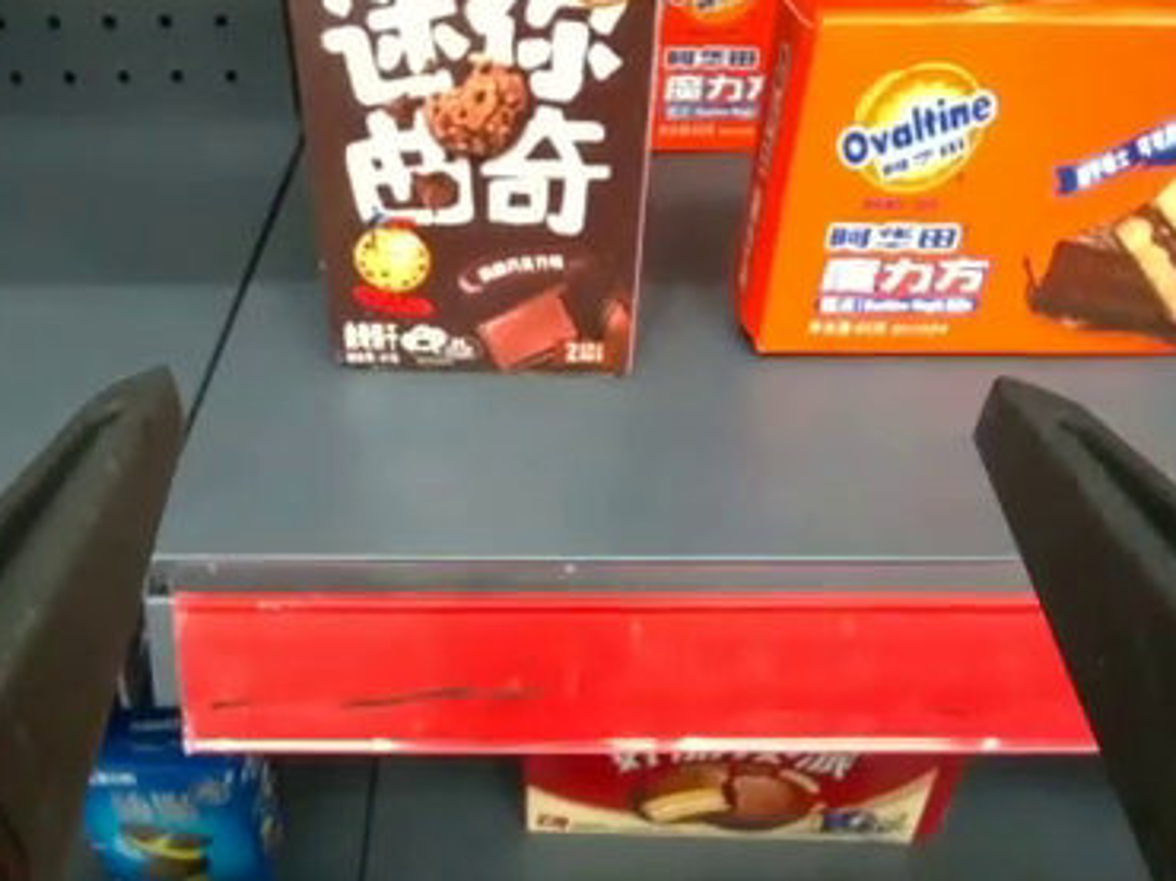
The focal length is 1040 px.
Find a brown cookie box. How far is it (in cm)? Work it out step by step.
Pixel: (468, 125)
Edge pixels: (303, 119), (646, 119)
Size in the image = 646 − 303 = 343 px
Actual size ≈ 8.6 cm
Distance from the camera = focal length × actual size / size in the image = 1040 × 8.6 / 343 = 26.1 cm
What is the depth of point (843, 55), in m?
0.264
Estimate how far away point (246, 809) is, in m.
0.542
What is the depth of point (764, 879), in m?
0.615
